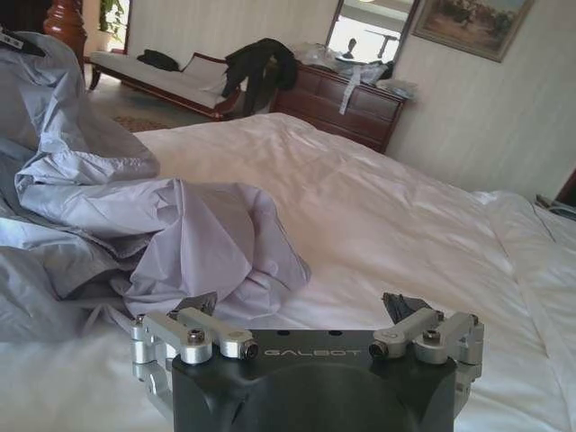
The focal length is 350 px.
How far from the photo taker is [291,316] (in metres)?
0.488

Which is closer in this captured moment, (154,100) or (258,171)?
(258,171)

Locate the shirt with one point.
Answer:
(172, 233)

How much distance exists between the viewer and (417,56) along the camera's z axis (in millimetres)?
3250

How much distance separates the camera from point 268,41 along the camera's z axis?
3034 millimetres

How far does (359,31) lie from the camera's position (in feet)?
10.863

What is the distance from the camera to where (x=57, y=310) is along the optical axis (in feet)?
1.066

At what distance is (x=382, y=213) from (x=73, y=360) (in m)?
0.785

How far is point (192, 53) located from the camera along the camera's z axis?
4.015m

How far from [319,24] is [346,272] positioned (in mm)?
3481

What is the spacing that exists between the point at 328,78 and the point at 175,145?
252.9 cm

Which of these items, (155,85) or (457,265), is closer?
(457,265)

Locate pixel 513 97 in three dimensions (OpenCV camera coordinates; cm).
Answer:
(203.9, -106.9, 309.1)

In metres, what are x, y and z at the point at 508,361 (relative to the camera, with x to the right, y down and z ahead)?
(0.328, 0.210, 0.509)

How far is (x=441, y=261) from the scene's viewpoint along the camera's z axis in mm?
767

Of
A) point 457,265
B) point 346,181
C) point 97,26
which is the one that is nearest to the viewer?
point 457,265

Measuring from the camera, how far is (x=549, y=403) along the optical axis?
459mm

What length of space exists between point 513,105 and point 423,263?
10.334 feet
